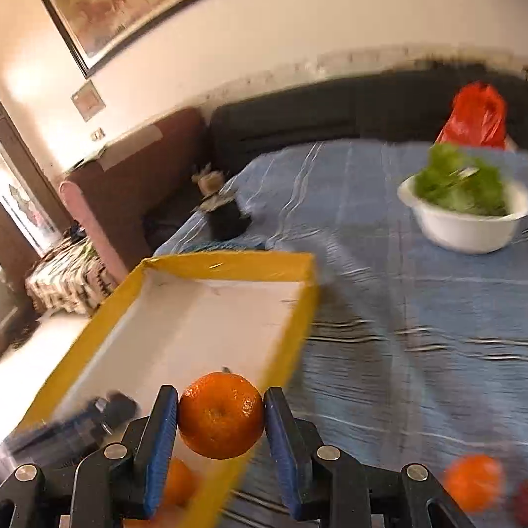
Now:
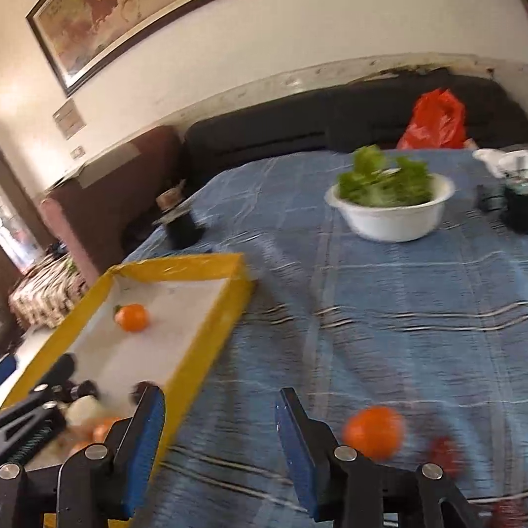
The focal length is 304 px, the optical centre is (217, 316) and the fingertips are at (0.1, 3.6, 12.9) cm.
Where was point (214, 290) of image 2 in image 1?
[280, 295]
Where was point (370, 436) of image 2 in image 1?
[472, 487]
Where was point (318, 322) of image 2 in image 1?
[402, 343]
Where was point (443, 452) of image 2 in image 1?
[527, 496]
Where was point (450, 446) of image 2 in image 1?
out of view
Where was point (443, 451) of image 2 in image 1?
[527, 496]
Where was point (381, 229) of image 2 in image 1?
[461, 237]
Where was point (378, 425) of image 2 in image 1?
[478, 472]
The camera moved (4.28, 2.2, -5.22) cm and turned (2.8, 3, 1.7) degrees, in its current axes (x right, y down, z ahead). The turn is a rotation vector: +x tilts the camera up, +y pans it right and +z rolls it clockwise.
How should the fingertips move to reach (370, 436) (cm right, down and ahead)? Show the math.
In image 1: (472, 487)
Lens distortion: too large to triangulate
Depth ≈ 15.2 cm
Right of the camera ≈ 9.0 cm
Down from the camera ≈ 7.0 cm
Offset = (right, down, depth) - fingertips = (9.0, 7.0, 15.2) - (0.1, 3.6, 12.9) = (8.9, 3.4, 2.3) cm
Between the fingers? no
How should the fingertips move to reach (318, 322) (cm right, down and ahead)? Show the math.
In image 1: (402, 343)
Lens distortion: too large to triangulate
Depth ≈ 25.8 cm
Right of the camera ≈ 8.9 cm
Down from the camera ≈ 0.5 cm
Offset = (right, down, depth) - fingertips = (8.9, 0.5, 25.8) - (0.1, 3.6, 12.9) = (8.8, -3.1, 12.9) cm
Between the fingers? no
